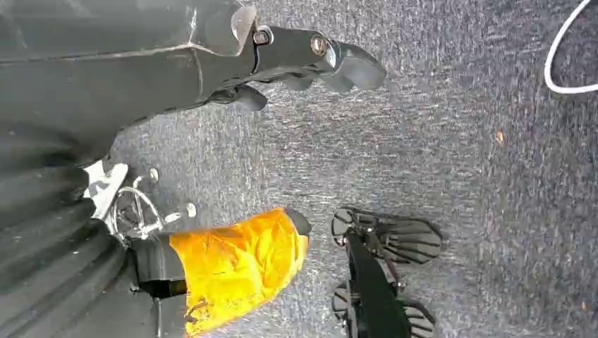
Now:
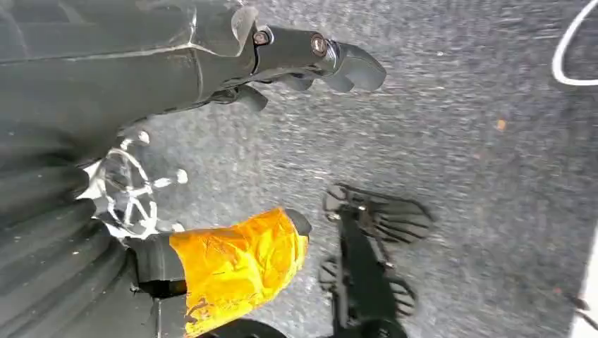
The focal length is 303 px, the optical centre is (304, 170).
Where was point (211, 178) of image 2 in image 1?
[220, 210]
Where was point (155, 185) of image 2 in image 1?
[165, 220]
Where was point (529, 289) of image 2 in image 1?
[552, 305]
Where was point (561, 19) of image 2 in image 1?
[543, 32]
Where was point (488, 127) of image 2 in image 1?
[487, 141]
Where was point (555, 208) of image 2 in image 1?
[567, 217]
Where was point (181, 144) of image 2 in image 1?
[189, 178]
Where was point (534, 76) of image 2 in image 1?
[525, 87]
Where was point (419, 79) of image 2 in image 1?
[415, 99]
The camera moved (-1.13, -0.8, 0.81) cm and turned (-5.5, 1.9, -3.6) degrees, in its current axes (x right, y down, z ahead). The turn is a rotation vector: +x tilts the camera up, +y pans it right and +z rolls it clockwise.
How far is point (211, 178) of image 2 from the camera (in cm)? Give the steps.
Match in image 1: (220, 210)
Lens distortion: small
Corrected for the turn = (220, 210) rotated by (5.5, -1.9, 3.6) degrees = (208, 175)
Parallax in x = 208 - 211 = -3 px, too small to triangulate
Depth ≈ 85.4 cm
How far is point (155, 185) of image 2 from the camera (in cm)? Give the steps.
Match in image 1: (165, 220)
Lens distortion: small
Corrected for the turn = (165, 220) rotated by (5.5, -1.9, 3.6) degrees = (152, 182)
Parallax in x = 152 - 155 = -3 px, too small to triangulate
Depth ≈ 95.3 cm
